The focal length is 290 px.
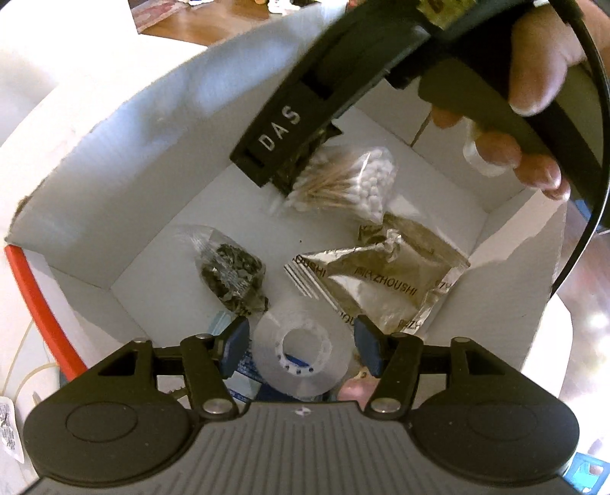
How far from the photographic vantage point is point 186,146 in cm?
16.0

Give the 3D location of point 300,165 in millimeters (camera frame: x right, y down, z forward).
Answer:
(1, -70, 205)

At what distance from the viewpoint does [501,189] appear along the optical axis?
199mm

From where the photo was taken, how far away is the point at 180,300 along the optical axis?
18.9cm

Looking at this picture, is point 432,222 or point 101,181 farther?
point 432,222

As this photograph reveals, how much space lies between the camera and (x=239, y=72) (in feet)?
0.470

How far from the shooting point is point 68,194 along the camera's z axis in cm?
10.8

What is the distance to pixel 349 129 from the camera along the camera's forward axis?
242 millimetres

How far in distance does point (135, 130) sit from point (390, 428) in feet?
0.519

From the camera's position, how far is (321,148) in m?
0.212

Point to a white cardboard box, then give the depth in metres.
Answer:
(114, 152), 0.118 metres

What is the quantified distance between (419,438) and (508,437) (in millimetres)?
21

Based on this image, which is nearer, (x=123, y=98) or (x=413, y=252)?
(x=413, y=252)

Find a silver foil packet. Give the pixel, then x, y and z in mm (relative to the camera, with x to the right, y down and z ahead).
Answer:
(381,278), at (54, 11, 185)

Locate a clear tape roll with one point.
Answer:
(267,362)

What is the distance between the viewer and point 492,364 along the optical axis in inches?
2.86

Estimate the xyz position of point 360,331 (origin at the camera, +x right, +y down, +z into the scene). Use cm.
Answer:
(2.7, 3.1, 12.5)

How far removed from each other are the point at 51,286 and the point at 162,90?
107 mm

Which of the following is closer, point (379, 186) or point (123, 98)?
point (379, 186)

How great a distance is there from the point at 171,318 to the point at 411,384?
6.53 inches
